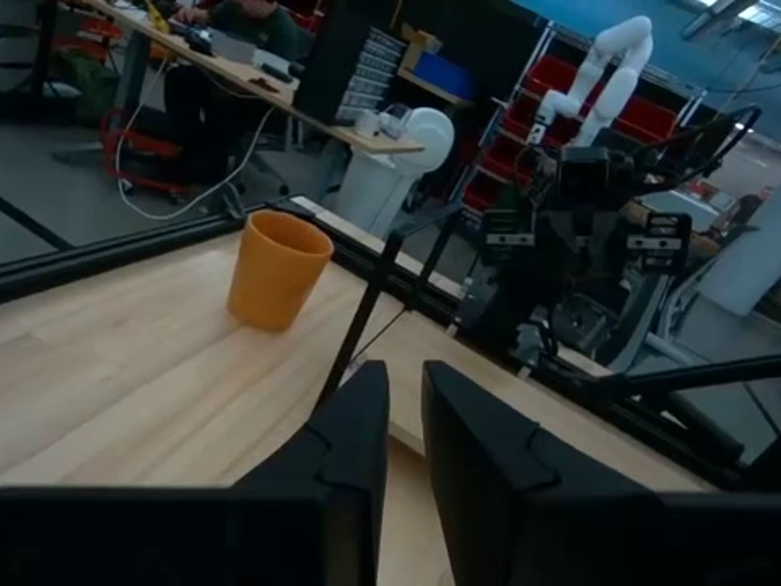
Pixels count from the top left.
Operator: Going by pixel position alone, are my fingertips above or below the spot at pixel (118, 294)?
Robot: below
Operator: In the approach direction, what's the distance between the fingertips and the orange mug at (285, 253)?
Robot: 373 millimeters
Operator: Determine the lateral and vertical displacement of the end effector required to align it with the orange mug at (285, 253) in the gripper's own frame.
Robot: left: 80 millimeters / down: 71 millimeters
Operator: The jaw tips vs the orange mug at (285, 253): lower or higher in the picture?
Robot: lower
